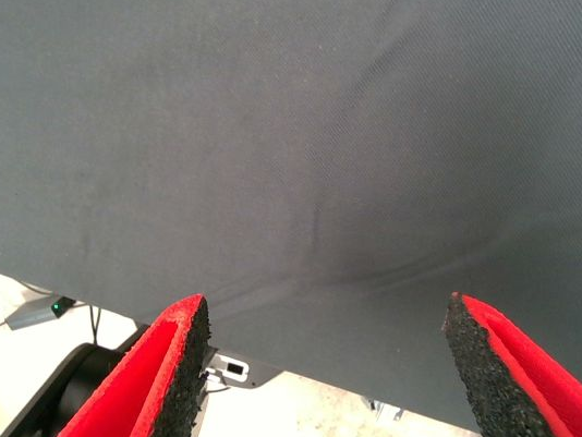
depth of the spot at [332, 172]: 8 in
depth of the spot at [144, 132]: 8 in
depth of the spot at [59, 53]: 8 in
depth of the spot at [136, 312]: 10 in
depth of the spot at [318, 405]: 53 in
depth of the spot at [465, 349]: 4 in
